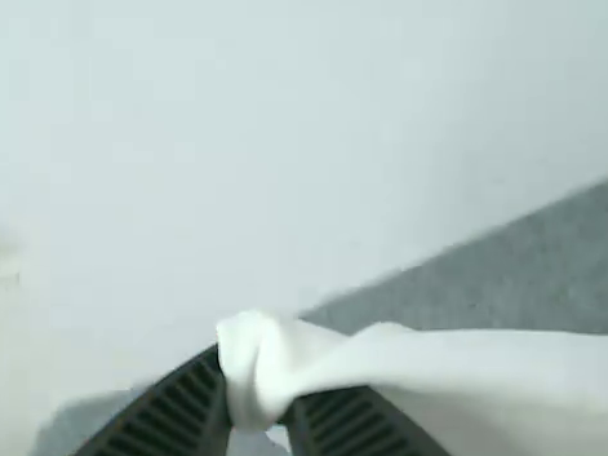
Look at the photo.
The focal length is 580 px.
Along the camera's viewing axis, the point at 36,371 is 631 mm out.
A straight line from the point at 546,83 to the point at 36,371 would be 583 mm long.
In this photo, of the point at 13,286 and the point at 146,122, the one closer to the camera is the point at 146,122.
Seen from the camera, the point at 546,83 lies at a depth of 493 mm.
